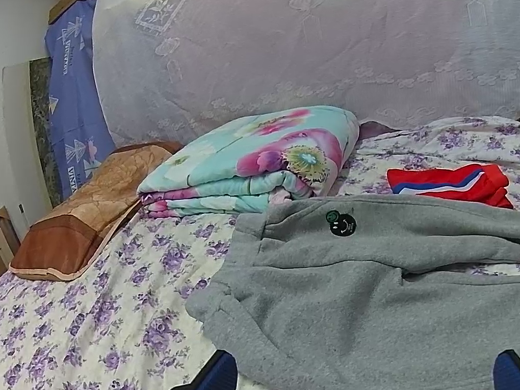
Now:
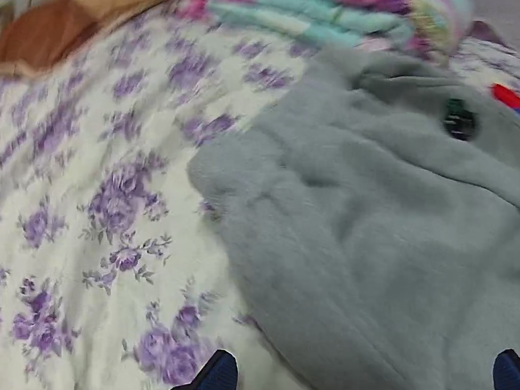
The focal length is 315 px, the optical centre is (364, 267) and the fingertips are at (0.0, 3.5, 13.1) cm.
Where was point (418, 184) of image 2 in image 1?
[298, 278]
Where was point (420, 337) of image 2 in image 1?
[318, 353]
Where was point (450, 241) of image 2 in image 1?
[320, 300]
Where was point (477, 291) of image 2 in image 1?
[352, 320]
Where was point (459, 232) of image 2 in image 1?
[329, 293]
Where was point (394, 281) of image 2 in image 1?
[292, 328]
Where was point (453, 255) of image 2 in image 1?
[324, 306]
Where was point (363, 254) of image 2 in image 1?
[273, 321]
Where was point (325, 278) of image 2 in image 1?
[253, 338]
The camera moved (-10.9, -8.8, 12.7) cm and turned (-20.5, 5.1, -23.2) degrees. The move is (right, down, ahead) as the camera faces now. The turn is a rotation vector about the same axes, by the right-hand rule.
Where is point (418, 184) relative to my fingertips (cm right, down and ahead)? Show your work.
Match in image 1: (298, 278)
Lens distortion: small
Corrected for the turn = (298, 278) rotated by (20.5, -5.1, 23.2) degrees = (288, 127)
Parallax in x = 288 − 418 = -130 px
Pixels from centre = 288 − 364 = -76 px
Depth = (focal length × move right − pixels from centre × move ahead) ÷ parallax = (315 × (-10.9) − (-76) × 12.7) ÷ (-130) = (-3433.5 − (-965.2)) ÷ (-130) = -2468.3 ÷ (-130) = 19.0 cm
Right of the camera ≈ 3.3 cm
Down from the camera ≈ -5.2 cm
Offset = (right, down, depth) − fingertips = (3.3, -5.2, 19.0) − (0.0, 3.5, 13.1) = (3.3, -8.7, 5.9) cm
If I closed now, would that point be between the fingertips? no
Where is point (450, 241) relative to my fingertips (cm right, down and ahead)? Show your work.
Match in image 1: (320, 300)
Lens distortion: small
Corrected for the turn = (320, 300) rotated by (20.5, -5.1, 23.2) degrees = (303, 161)
Parallax in x = 303 − 450 = -147 px
Pixels from centre = 303 − 364 = -61 px
Depth = (focal length × move right − pixels from centre × move ahead) ÷ parallax = (315 × (-10.9) − (-61) × 12.7) ÷ (-147) = (-3433.5 − (-774.7)) ÷ (-147) = -2658.8 ÷ (-147) = 18.1 cm
Right of the camera ≈ 5.1 cm
Down from the camera ≈ -1.5 cm
Offset = (right, down, depth) − fingertips = (5.1, -1.5, 18.1) − (0.0, 3.5, 13.1) = (5.1, -5.0, 5.0) cm
If I closed now, would that point be between the fingertips? no
